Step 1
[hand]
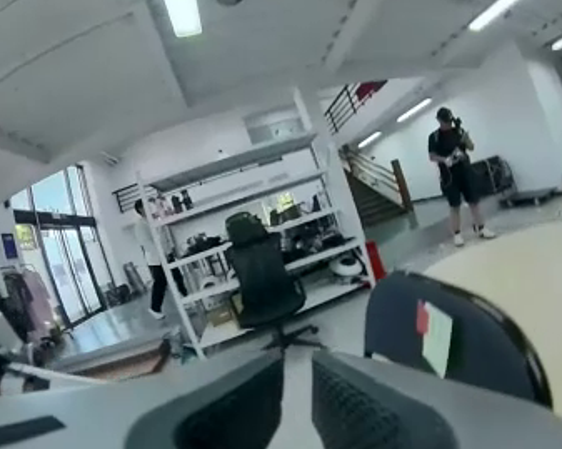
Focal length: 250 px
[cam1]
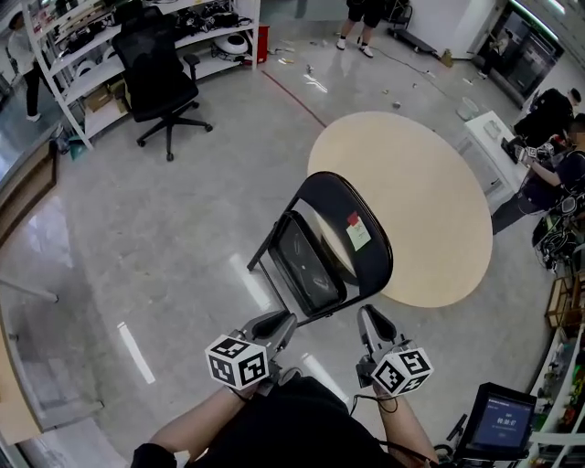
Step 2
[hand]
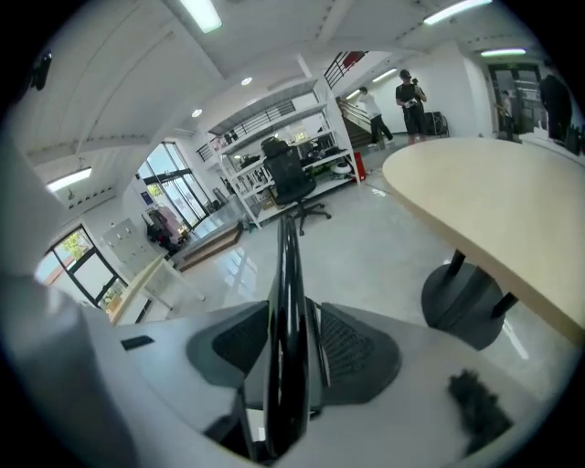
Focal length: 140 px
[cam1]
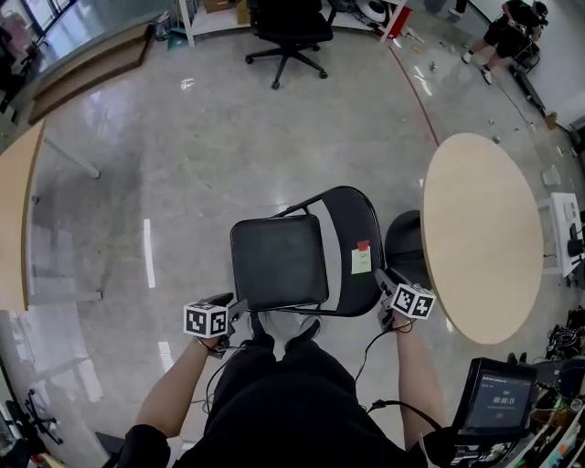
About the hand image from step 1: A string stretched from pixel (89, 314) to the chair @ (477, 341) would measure seven hundred eleven centimetres.
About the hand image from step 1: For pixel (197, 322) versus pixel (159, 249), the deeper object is pixel (197, 322).
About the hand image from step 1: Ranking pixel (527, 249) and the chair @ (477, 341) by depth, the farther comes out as pixel (527, 249).
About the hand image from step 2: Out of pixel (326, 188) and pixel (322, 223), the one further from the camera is pixel (326, 188).
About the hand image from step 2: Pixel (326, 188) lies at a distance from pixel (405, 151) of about one hundred eighty-seven centimetres.
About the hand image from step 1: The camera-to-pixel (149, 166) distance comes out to six hundred seventy-two centimetres.
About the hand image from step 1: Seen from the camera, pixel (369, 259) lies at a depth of two hundred sixty-one centimetres.
